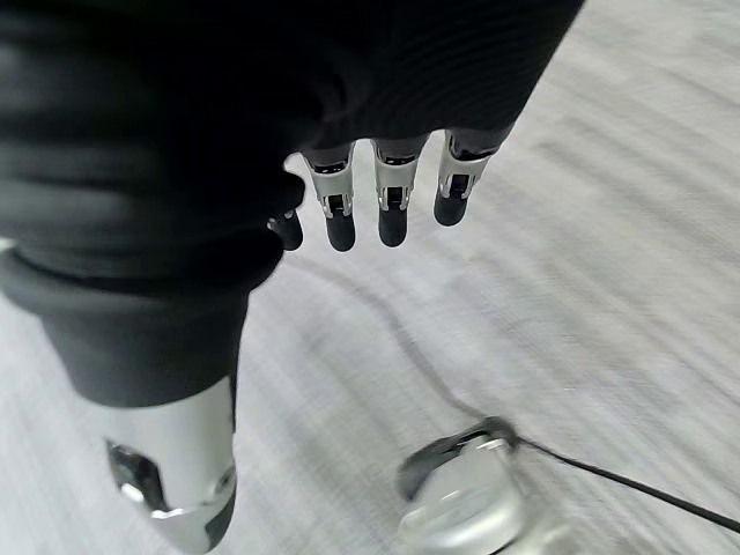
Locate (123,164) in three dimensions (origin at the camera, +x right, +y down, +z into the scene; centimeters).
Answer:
(-3.2, -1.9, 5.1)

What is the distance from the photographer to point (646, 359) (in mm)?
541

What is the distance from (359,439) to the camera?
56.6 cm

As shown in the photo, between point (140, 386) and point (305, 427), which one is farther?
point (305, 427)

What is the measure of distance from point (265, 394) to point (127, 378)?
0.508 m

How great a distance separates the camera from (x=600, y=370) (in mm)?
551

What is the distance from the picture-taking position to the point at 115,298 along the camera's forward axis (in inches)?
4.11

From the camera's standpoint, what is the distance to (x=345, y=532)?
53.3 centimetres

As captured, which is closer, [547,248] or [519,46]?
[519,46]

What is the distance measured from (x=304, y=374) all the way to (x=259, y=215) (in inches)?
22.09

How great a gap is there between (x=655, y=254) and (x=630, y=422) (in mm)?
271

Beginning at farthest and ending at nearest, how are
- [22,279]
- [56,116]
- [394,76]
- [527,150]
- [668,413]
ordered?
1. [527,150]
2. [668,413]
3. [22,279]
4. [394,76]
5. [56,116]

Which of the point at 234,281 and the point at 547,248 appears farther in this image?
the point at 547,248

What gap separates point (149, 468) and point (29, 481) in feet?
2.426

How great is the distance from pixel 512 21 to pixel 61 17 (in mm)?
69

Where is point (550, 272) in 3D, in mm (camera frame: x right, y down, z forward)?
(331, -39, 602)

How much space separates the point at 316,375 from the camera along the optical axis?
0.604 metres

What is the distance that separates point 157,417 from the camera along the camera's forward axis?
5.19 inches

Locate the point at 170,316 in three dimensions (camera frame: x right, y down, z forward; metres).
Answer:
(-0.056, 0.006, 0.112)

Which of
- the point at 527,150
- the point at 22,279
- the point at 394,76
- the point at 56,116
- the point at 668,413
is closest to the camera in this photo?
the point at 56,116

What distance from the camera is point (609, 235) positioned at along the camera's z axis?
2.003ft

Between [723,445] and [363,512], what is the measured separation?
1.685 ft

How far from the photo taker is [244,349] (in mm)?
633
